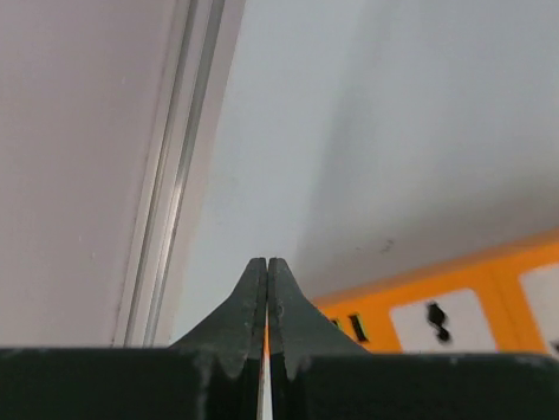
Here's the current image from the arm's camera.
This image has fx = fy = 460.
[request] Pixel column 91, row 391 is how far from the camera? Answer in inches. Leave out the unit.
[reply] 1.3
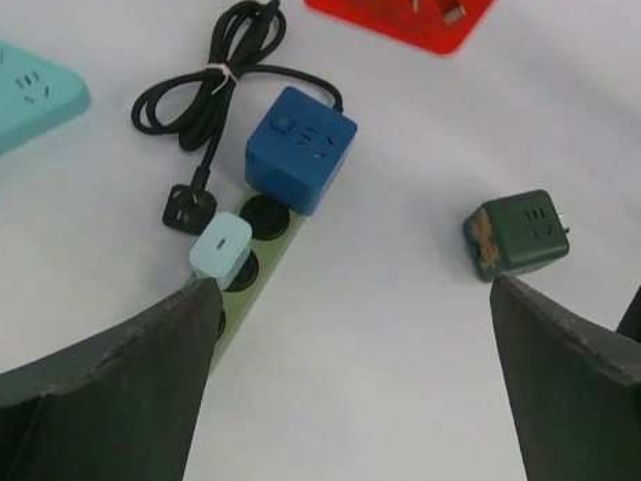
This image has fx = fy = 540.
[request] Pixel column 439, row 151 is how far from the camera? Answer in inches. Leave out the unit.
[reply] 18.7
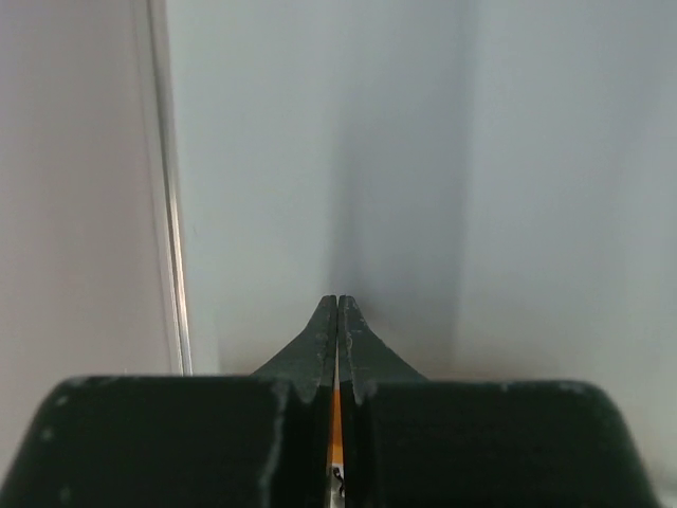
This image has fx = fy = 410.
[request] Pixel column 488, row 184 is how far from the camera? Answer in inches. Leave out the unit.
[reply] 4.7
